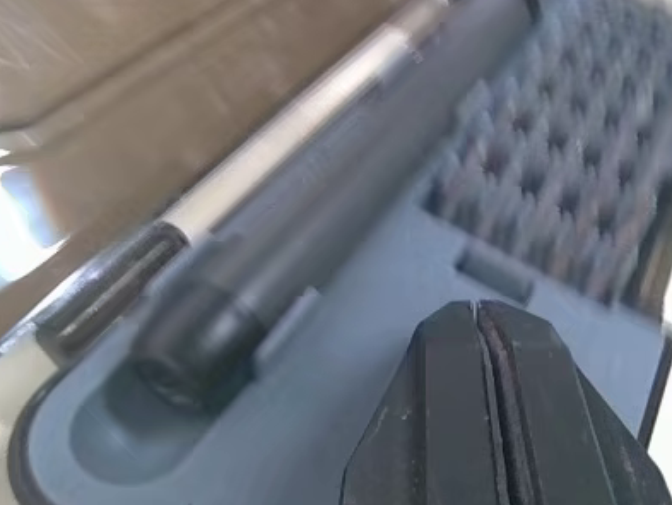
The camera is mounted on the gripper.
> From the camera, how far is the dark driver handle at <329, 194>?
Estimated at 12.6 cm.
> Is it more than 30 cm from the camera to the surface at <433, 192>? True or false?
false
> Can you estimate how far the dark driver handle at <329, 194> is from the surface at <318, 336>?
Roughly 2.9 cm.
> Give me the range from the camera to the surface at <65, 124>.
About 12.7 cm from the camera.
